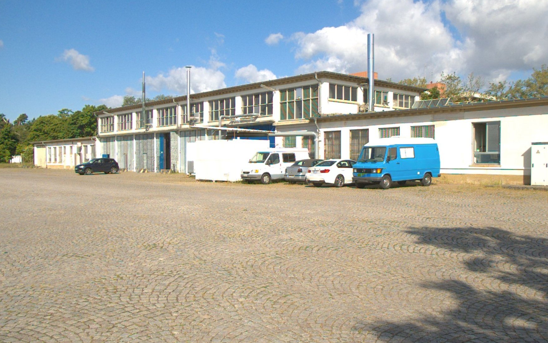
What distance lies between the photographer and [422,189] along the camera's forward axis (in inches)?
906

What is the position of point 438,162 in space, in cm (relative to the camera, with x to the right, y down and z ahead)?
(887, -45, 2687)

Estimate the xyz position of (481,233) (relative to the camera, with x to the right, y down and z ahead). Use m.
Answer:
(4.49, 1.28, 10.78)

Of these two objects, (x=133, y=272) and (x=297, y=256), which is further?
(x=297, y=256)

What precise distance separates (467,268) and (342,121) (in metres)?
27.2

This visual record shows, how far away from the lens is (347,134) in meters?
34.2

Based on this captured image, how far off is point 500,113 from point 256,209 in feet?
56.9

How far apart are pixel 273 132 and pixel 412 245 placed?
25.0 m

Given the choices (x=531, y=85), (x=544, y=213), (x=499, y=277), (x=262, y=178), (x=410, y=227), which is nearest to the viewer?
(x=499, y=277)

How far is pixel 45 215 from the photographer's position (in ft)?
44.0

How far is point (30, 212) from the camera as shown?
46.9 feet

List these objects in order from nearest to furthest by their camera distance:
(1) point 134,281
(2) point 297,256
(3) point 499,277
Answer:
(1) point 134,281 → (3) point 499,277 → (2) point 297,256

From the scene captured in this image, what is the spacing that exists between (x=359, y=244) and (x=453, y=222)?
13.6 ft

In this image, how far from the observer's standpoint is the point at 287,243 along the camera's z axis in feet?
31.1

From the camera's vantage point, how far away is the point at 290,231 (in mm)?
10719

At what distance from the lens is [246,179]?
3256 centimetres

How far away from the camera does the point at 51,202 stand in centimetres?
1778

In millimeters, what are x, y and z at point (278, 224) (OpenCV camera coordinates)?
(101, 1177, 11595)

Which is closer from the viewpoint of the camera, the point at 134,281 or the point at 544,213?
the point at 134,281

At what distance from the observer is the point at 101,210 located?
14542 mm

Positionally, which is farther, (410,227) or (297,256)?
(410,227)

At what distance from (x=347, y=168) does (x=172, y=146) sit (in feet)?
93.2

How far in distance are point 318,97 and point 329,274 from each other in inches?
1197
